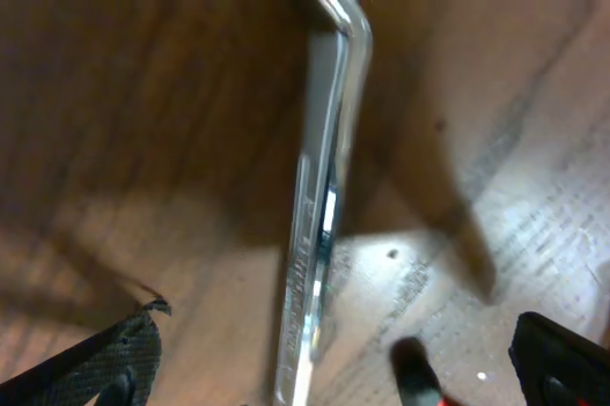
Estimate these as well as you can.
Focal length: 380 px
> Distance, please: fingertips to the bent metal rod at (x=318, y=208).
4 cm
